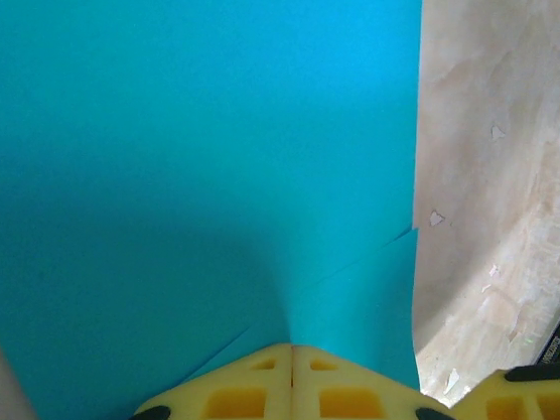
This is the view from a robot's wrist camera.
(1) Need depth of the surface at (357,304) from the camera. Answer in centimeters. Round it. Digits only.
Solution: 11
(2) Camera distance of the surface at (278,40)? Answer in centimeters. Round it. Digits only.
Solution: 7
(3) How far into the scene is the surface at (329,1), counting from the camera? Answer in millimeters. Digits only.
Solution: 80
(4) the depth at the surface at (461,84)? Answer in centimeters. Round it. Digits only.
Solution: 13
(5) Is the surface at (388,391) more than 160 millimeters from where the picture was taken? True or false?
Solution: false
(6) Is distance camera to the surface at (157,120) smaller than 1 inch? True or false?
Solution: false
